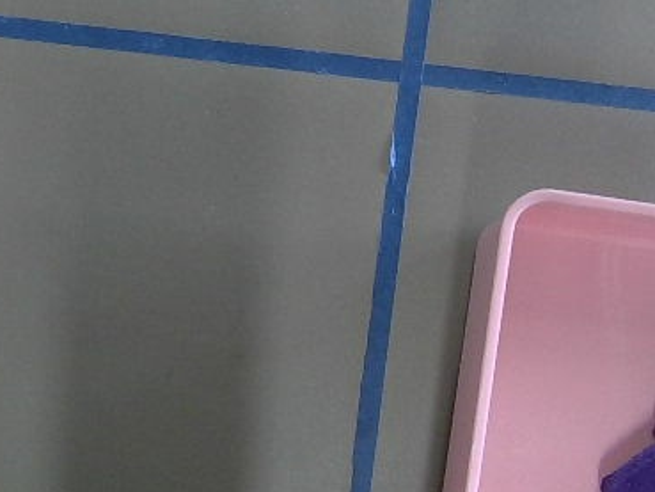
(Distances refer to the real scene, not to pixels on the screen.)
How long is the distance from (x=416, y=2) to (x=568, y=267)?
0.140 metres

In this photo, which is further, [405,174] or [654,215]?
[405,174]

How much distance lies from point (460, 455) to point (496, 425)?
0.067m

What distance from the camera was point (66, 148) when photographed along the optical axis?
381mm

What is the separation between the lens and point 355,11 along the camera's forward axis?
376 mm

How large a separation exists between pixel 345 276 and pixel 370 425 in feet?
0.228

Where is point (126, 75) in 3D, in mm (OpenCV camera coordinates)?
(-94, -80, 380)

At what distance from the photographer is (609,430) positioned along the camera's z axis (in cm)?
37.6

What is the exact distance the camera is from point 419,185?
1.240 ft

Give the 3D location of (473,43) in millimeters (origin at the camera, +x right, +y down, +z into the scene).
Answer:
(67, -93, 375)

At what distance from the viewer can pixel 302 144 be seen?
1.242 feet

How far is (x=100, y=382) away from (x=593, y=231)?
237mm

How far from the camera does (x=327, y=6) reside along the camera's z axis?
376mm

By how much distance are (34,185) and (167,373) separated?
10.8 cm

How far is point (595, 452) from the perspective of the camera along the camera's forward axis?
37.7 cm

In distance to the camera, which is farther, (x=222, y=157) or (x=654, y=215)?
(x=222, y=157)

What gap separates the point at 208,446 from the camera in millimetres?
384

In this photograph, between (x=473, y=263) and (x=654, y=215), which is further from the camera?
(x=473, y=263)

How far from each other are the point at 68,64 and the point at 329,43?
123 mm

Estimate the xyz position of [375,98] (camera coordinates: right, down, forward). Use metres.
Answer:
(0.022, -0.068, 0.377)

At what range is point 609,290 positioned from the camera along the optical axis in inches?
14.75
